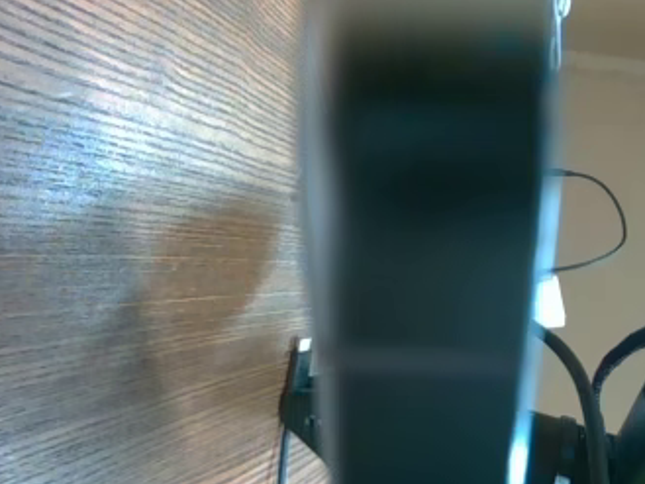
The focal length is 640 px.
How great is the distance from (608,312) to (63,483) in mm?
921

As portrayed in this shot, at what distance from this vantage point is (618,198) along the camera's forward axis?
960mm

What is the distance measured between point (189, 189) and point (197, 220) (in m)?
0.012

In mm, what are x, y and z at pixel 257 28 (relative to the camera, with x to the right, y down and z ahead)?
(-23, -80, 241)

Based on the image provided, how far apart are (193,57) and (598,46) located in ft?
3.102

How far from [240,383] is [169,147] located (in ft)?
0.376

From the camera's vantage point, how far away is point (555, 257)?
3.274ft

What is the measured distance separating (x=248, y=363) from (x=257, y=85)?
11.8 cm

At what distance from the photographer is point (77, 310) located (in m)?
0.192

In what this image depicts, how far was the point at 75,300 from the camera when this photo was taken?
0.190 m

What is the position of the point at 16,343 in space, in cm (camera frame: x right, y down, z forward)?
(-7.5, 2.5, 17.5)

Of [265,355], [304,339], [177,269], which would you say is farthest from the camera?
[304,339]

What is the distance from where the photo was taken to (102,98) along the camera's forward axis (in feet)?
0.601

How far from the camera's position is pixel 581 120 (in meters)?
0.995

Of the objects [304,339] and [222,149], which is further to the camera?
[304,339]

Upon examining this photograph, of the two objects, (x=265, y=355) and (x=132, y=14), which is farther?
(x=265, y=355)

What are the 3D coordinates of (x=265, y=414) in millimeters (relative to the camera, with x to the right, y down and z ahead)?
(-25, 81, 311)

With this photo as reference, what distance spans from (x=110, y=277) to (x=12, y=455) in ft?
0.170

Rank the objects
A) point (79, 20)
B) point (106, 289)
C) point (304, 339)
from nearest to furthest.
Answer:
point (79, 20) < point (106, 289) < point (304, 339)

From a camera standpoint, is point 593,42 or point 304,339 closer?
point 304,339

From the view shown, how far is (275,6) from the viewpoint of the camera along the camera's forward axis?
0.249 meters

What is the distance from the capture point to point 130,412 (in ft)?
0.724

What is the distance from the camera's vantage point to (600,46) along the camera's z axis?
3.190 ft
